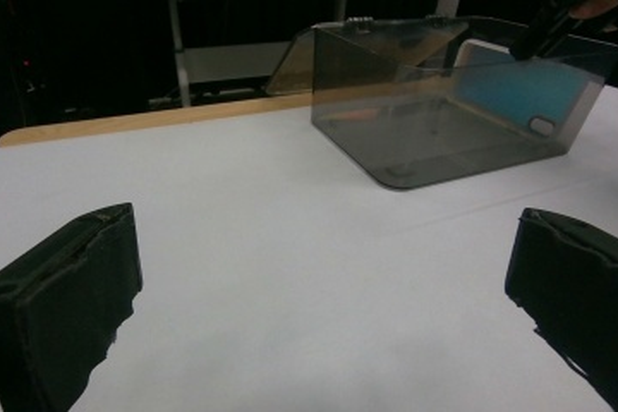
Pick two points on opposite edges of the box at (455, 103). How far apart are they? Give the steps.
Physical size ≈ 25.6 cm
Opposite edges: (313, 103), (593, 103)
Size in the image = 593 - 313 = 280 px
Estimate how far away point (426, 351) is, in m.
0.187
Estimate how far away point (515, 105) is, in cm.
29.9
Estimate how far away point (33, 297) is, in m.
0.056
